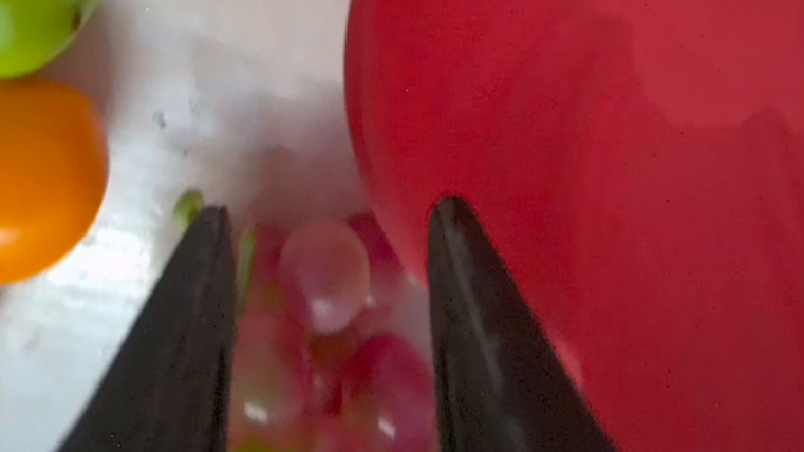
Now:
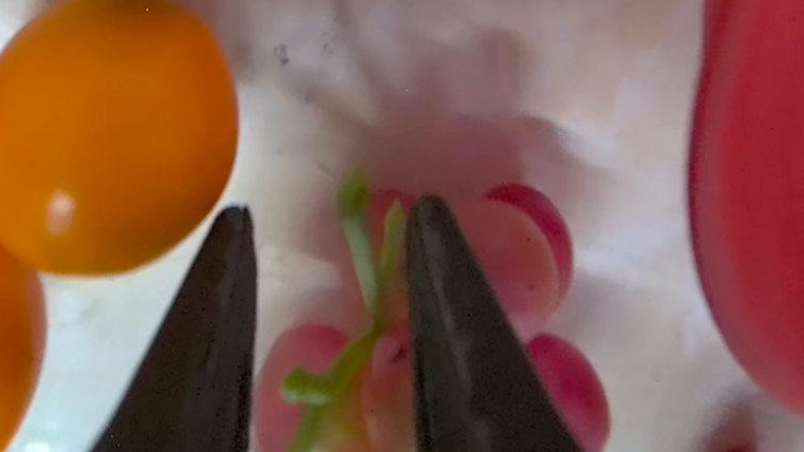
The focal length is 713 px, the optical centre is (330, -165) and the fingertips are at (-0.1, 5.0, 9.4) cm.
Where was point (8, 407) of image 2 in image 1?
out of view
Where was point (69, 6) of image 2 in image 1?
out of view
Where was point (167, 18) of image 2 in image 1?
[52, 93]
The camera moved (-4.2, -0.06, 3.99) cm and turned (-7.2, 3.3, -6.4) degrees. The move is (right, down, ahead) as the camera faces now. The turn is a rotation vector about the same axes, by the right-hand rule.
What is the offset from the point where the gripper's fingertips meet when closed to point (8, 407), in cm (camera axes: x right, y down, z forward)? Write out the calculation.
Match in image 1: out of view, so can't triangulate
Depth by eye ≈ 9.2 cm
Right of the camera ≈ -4.2 cm
Down from the camera ≈ 6.9 cm
From the fingertips = (right, down, depth) - fingertips = (-4.2, 6.9, 9.2) - (-0.1, 5.0, 9.4) = (-4.1, 1.9, -0.2) cm
If I closed now, would that point be between the fingertips? maybe
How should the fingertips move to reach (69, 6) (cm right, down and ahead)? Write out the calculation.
Match in image 1: out of view, so can't triangulate
Depth by eye ≈ 9.0 cm
Right of the camera ≈ -3.3 cm
Down from the camera ≈ 2.0 cm
From the fingertips = (right, down, depth) - fingertips = (-3.3, 2.0, 9.0) - (-0.1, 5.0, 9.4) = (-3.2, -3.0, -0.4) cm
If I closed now, would that point be between the fingertips? no
